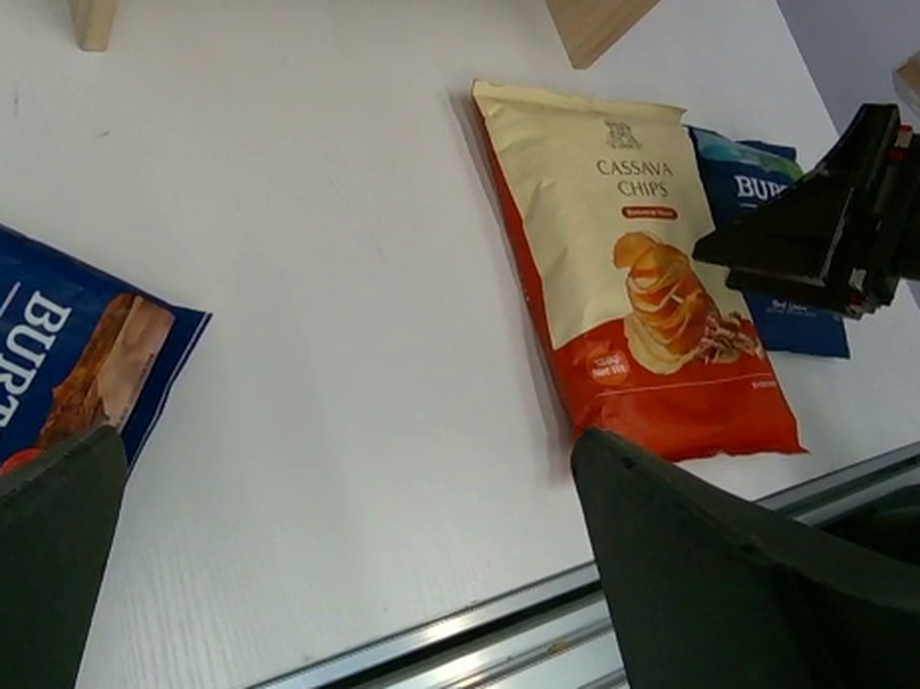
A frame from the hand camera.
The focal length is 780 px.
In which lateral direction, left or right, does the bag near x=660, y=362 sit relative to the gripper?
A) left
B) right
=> B) right
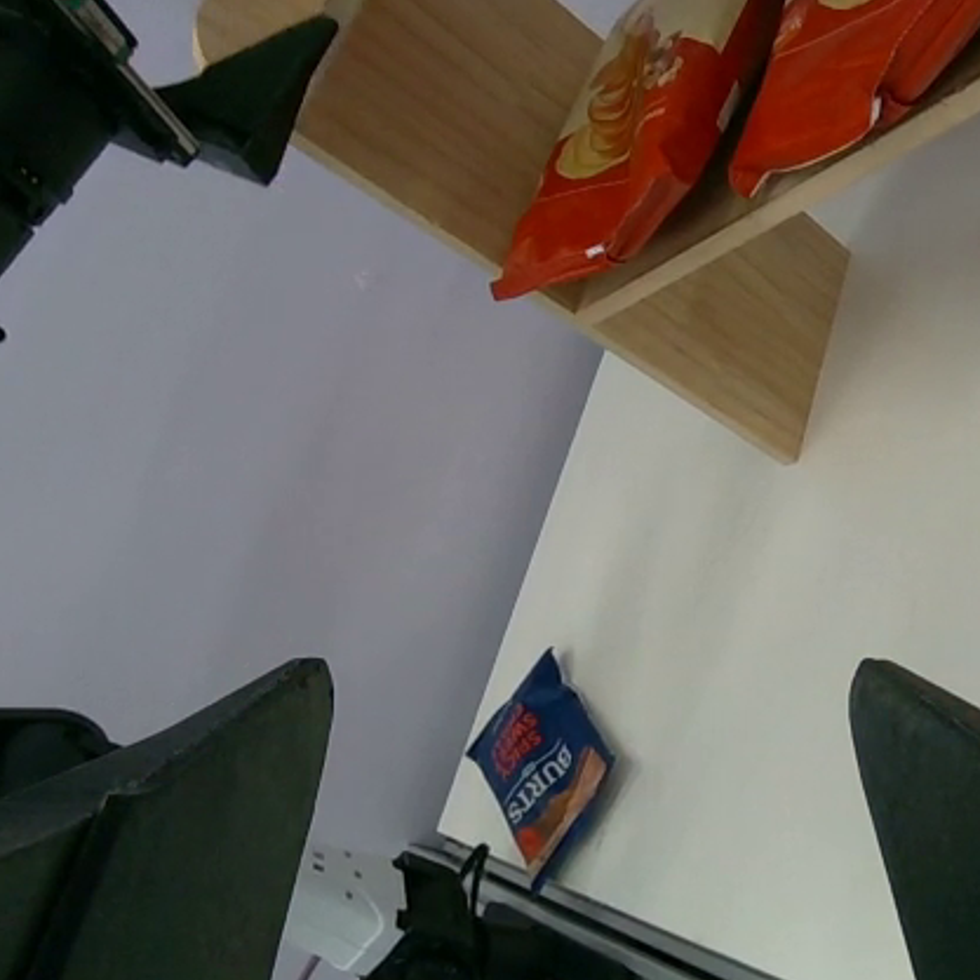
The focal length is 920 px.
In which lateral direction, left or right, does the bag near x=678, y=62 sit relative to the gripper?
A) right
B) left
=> A) right
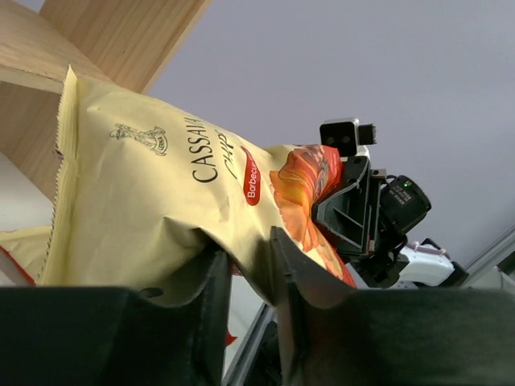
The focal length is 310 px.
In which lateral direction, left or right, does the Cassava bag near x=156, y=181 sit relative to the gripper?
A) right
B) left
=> B) left
